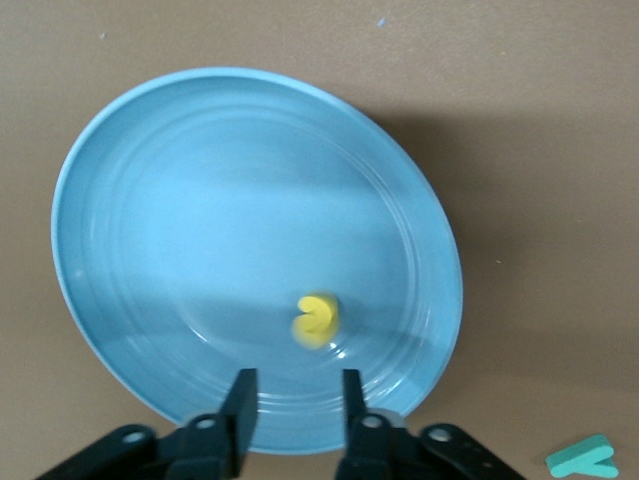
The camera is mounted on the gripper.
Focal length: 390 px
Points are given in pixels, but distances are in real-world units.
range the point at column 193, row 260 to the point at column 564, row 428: 22 cm
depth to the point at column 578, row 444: 21 cm
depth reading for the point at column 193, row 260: 20 cm
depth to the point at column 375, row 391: 20 cm
